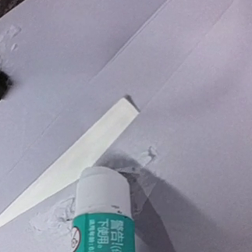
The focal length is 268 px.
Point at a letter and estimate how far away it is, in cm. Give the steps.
Pixel: (68, 166)
Endpoints: (51, 164), (69, 184)
Size in the image = √((69 - 51)² + (184 - 164)²) = 27 px
Physical size ≈ 1.3 cm
Distance from the camera = focal length × physical size / size in the image = 268 × 1.3 / 27 = 12.9 cm
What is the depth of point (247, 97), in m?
0.09
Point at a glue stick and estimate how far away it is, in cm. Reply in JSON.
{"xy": [101, 228], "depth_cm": 8.3}
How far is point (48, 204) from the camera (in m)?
0.13
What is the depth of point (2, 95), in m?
0.12
